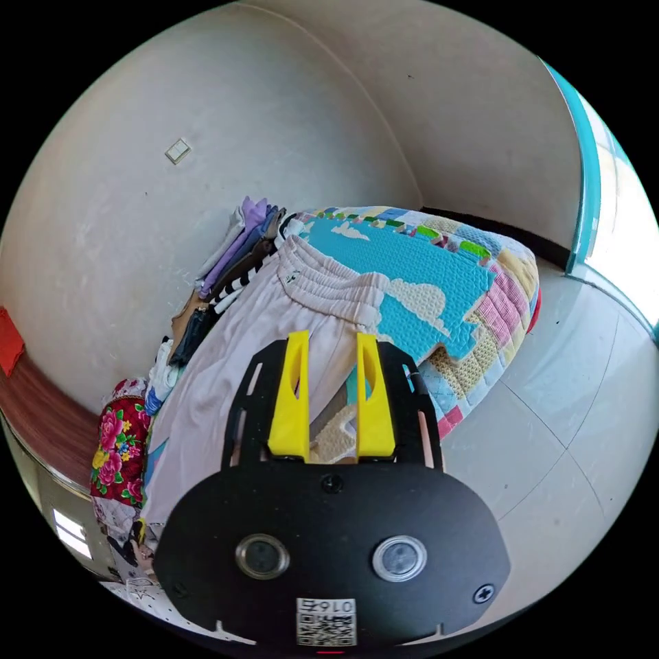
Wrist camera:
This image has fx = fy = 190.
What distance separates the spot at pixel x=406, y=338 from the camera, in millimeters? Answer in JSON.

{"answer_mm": 181}

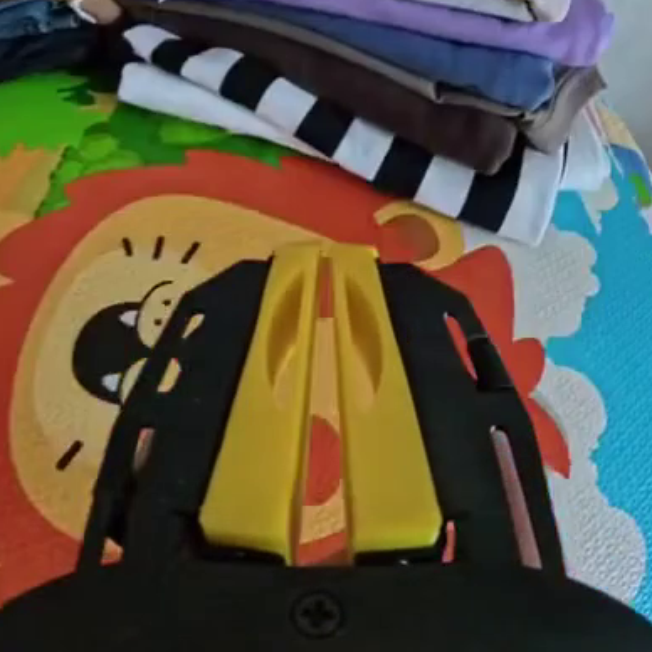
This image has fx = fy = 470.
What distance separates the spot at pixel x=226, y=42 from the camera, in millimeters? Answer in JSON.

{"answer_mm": 307}

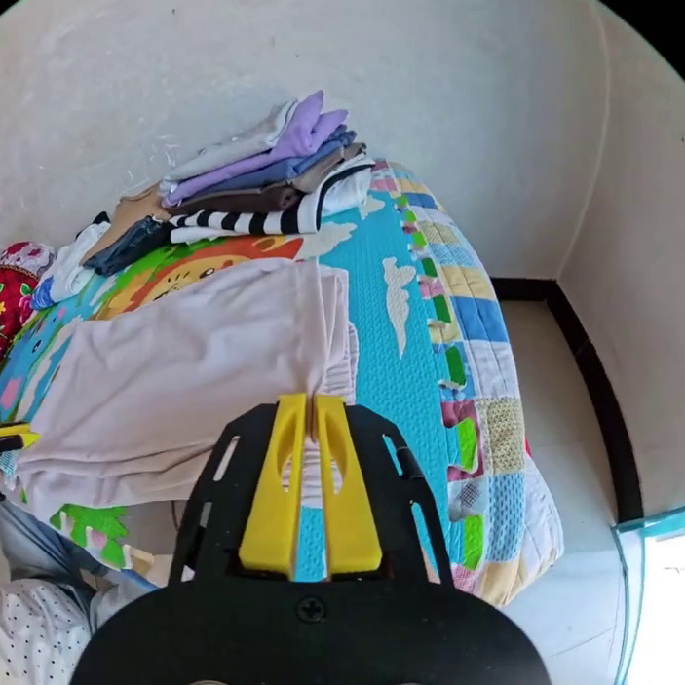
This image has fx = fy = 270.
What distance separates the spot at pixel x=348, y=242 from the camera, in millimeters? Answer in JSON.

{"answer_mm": 415}

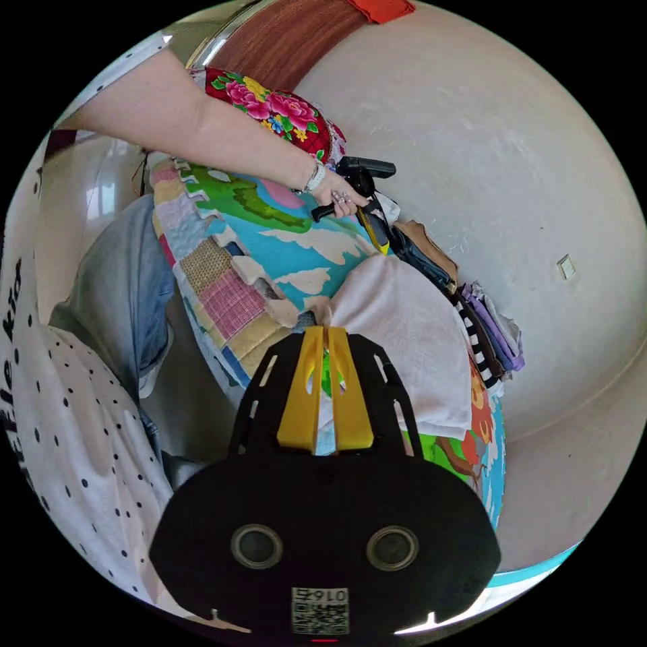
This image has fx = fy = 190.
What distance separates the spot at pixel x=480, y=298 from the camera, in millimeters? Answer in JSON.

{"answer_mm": 529}

